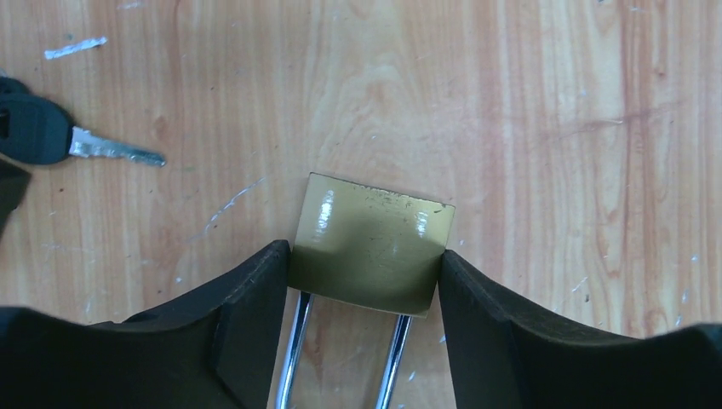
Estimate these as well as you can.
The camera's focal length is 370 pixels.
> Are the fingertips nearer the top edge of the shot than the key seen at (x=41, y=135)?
No.
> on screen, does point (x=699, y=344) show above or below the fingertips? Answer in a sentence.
Point (x=699, y=344) appears below the fingertips in the 2D image.
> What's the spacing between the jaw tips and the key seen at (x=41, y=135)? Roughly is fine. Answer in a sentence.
The gap between the jaw tips and the key seen at (x=41, y=135) is about 13 centimetres.
